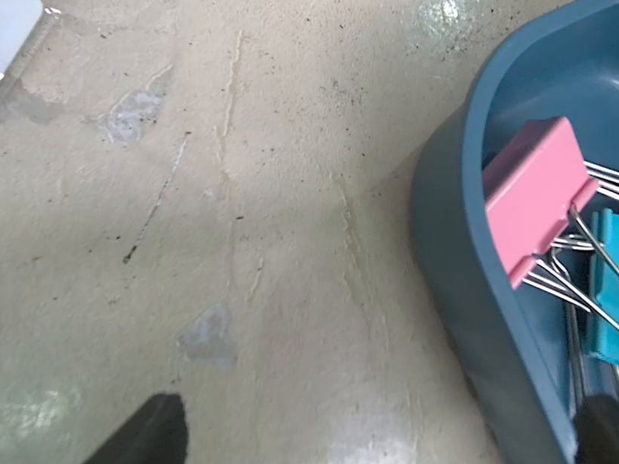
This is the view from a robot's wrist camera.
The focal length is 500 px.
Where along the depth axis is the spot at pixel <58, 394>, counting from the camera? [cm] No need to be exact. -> The camera is 16 centimeters from the spot at pixel <58, 394>.
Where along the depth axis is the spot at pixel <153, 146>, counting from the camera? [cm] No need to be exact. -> The camera is 17 centimeters from the spot at pixel <153, 146>.
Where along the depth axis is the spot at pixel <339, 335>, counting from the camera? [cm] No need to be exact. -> The camera is 17 centimeters from the spot at pixel <339, 335>.
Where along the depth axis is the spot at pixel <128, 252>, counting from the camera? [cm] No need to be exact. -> The camera is 16 centimeters from the spot at pixel <128, 252>.
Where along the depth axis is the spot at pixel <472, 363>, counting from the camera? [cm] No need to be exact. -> The camera is 16 centimeters from the spot at pixel <472, 363>.
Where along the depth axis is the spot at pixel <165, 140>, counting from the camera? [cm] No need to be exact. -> The camera is 17 centimeters from the spot at pixel <165, 140>.
